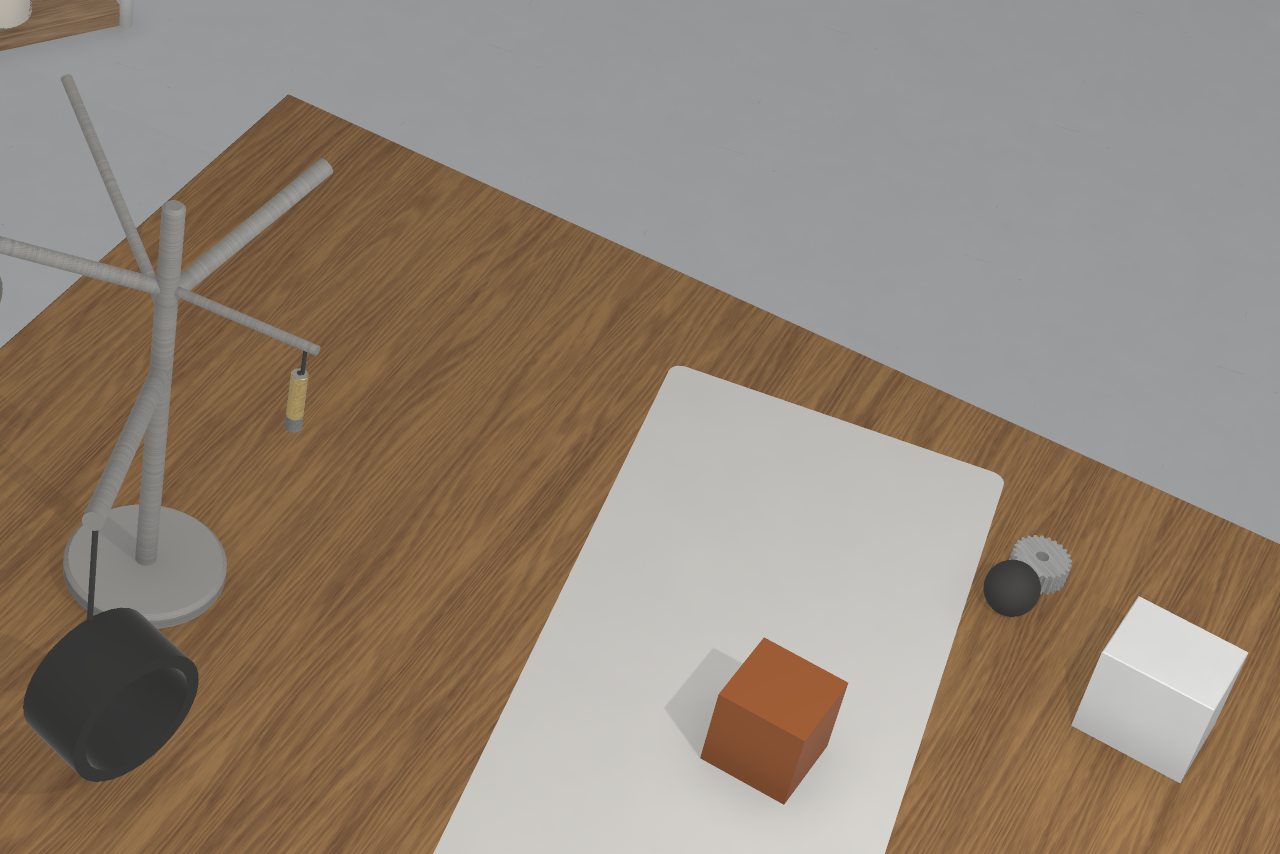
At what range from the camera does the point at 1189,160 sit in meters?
3.80

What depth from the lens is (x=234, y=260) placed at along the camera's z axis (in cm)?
210.2

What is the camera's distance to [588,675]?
185.7 cm

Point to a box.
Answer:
(1159,688)

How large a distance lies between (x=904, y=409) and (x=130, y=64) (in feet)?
5.65

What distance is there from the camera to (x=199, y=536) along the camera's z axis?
1869 mm

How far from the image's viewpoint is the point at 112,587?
71.73 inches

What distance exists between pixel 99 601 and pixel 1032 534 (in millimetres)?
671

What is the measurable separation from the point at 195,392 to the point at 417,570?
0.22 metres

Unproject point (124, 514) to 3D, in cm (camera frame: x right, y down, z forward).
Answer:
(-34.3, 5.8, 187.1)

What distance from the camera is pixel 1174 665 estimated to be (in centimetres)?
185.2

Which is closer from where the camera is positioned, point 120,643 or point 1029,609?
point 120,643

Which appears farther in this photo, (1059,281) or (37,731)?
(1059,281)

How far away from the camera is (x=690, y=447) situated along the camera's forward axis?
2038 millimetres

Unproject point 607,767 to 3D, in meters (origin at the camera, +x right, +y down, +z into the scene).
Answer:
(-0.021, 0.218, 1.801)

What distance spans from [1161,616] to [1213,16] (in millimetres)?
2362

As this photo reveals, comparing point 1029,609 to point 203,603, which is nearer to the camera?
point 203,603

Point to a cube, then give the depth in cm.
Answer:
[773, 720], 177.1 cm

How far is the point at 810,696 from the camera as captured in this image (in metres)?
1.79
